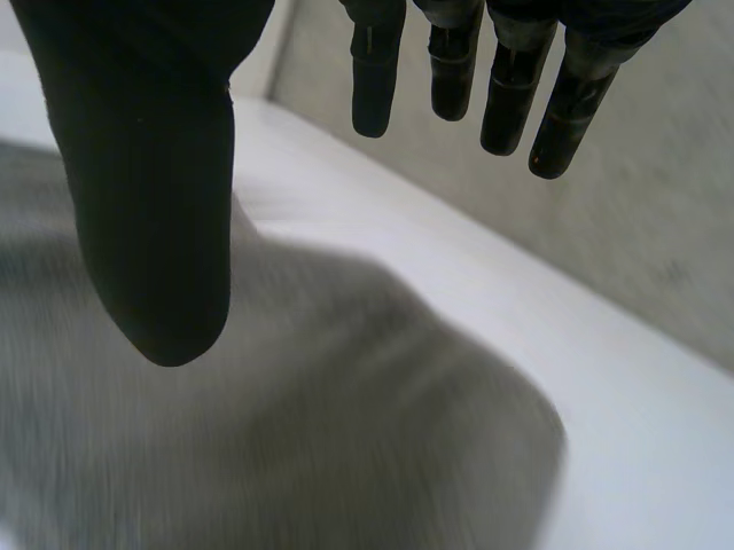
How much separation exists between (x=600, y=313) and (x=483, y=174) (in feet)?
0.859

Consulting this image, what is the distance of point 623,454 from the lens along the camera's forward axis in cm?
34.2

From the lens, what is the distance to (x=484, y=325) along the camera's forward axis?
422 millimetres

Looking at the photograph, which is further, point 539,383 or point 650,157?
point 650,157

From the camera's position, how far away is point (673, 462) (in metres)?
0.355

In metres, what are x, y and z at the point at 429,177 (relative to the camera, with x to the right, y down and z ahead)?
(0.109, -0.154, 0.739)

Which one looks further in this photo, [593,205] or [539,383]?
[593,205]

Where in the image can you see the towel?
[345, 435]

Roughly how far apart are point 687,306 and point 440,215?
331 mm

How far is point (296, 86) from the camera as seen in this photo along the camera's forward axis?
2.900 ft

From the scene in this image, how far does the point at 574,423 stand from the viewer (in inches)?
13.77

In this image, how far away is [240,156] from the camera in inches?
22.50

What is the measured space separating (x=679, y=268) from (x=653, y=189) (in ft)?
0.338

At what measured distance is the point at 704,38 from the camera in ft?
1.664

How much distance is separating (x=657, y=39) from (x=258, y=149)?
20.22 inches

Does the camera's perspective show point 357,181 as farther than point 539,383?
Yes

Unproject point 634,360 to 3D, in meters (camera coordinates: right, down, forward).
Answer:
(0.287, 0.094, 0.474)

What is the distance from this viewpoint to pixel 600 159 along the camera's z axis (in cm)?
58.8
